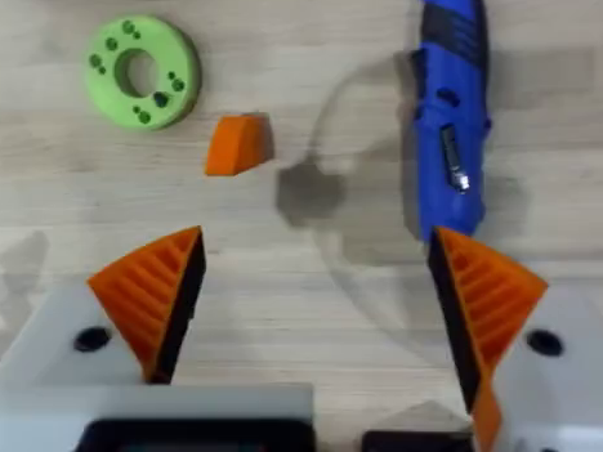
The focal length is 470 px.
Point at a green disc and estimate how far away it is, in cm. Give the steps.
Position in the image: (135, 34)
Edge pixels: (85, 72), (199, 72)
Size in pixels = 199 - 85 = 114 px
Physical size ≈ 8.9 cm
Depth = focal length × physical size / size in pixels = 470 × 8.9 / 114 = 36.7 cm
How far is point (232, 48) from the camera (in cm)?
37.4
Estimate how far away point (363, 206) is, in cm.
38.6
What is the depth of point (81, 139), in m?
0.40
